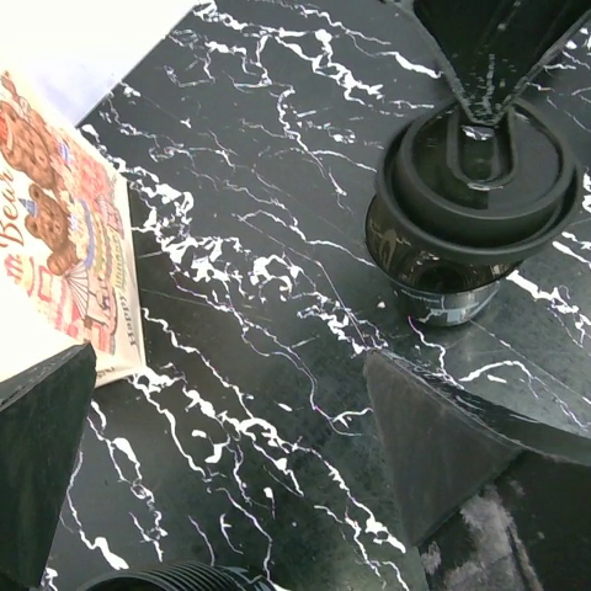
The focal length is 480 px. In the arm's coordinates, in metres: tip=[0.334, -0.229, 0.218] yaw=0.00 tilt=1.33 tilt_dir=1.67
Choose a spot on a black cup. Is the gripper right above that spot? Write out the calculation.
Black cup: at (473, 197)
Spot straight below the gripper: (338, 453)
Offset right in the picture ~ 0.089 m
Offset up in the picture ~ 0.083 m
Picture right, in the arm's axes = (cos(yaw), sin(yaw)) = (cos(0.00), sin(0.00)) = (1.000, 0.000)
Picture up, in the arm's axes = (-sin(yaw), cos(yaw)) = (0.000, 1.000)
Move = offset right * picture right + offset up * picture up = 0.089 * (1.000, 0.000) + 0.083 * (0.000, 1.000) = (0.089, 0.083) m
Goal = tip + move = (0.334, -0.229) + (0.089, 0.083) = (0.423, -0.146) m
Length of the move = sqrt(0.089**2 + 0.083**2) = 0.122 m
Lined up (within 0.02 m)? 0.122 >= 0.02, so no
